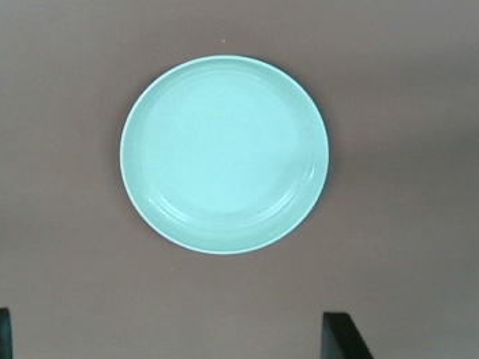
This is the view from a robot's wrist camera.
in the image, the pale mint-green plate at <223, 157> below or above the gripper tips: above
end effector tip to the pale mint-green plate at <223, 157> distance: 363 mm
